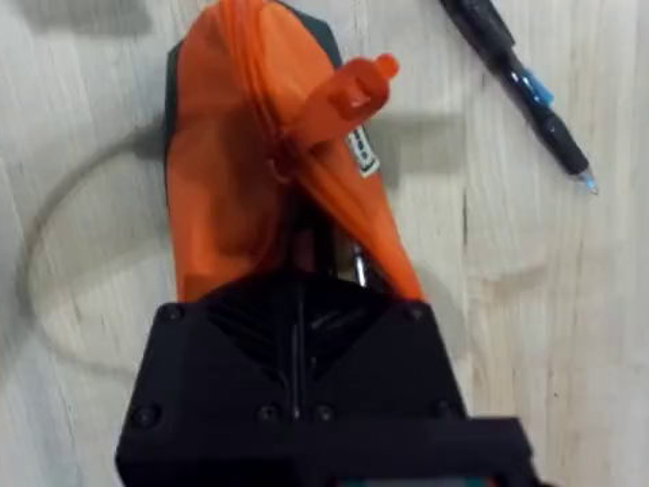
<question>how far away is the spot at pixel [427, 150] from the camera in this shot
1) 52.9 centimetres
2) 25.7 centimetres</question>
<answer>2</answer>
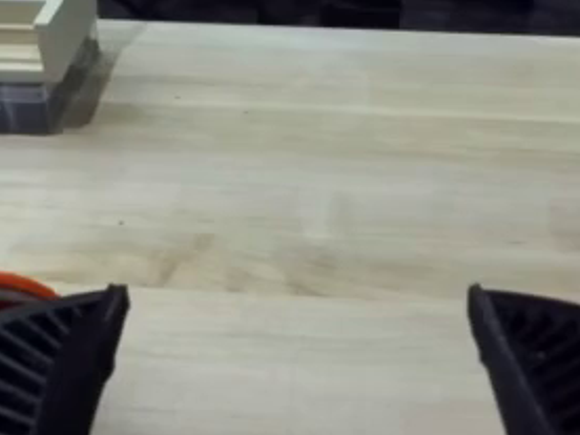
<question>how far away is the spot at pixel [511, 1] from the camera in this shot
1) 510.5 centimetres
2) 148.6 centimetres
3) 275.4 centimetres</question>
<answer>3</answer>
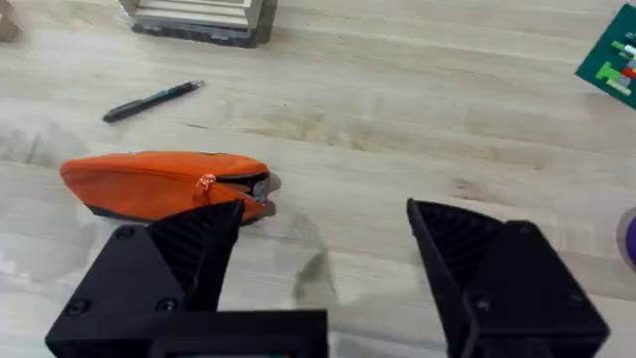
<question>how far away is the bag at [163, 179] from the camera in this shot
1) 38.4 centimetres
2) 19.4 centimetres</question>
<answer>1</answer>
